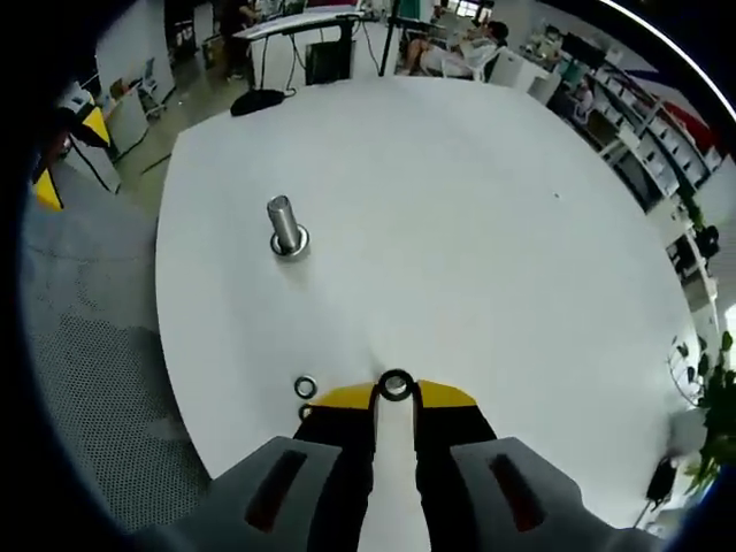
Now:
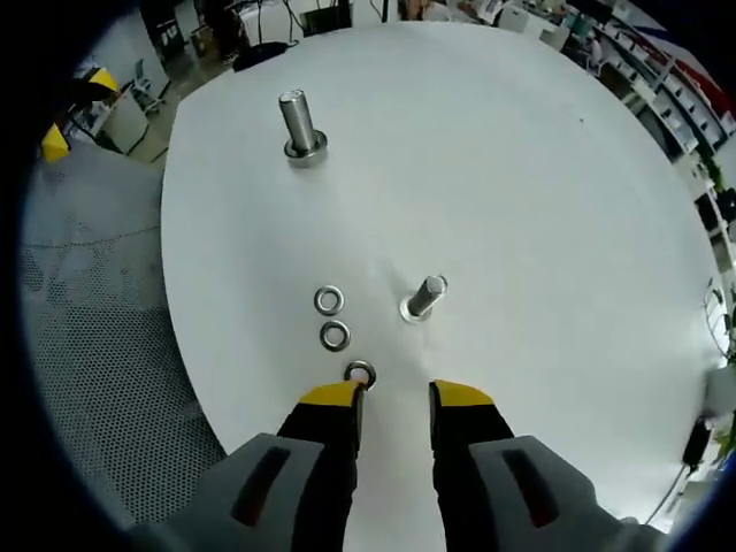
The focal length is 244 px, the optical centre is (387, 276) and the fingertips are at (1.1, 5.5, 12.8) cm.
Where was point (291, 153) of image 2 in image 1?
[276, 248]
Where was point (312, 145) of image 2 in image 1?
[296, 243]
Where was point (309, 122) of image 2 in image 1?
[294, 224]
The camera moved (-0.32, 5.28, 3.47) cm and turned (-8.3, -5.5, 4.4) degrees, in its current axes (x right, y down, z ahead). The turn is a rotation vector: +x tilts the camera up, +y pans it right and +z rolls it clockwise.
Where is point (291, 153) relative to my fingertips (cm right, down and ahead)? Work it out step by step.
In image 1: (276, 248)
Lens distortion: too large to triangulate
Depth ≈ 17.3 cm
Right of the camera ≈ -7.9 cm
Down from the camera ≈ -10.2 cm
Offset = (right, down, depth) - fingertips = (-7.9, -10.2, 17.3) - (1.1, 5.5, 12.8) = (-9.0, -15.7, 4.5) cm
Between the fingers? no
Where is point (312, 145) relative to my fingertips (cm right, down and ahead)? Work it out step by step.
In image 1: (296, 243)
Lens distortion: too large to triangulate
Depth ≈ 17.1 cm
Right of the camera ≈ -6.1 cm
Down from the camera ≈ -10.6 cm
Offset = (right, down, depth) - fingertips = (-6.1, -10.6, 17.1) - (1.1, 5.5, 12.8) = (-7.2, -16.1, 4.3) cm
Between the fingers? no
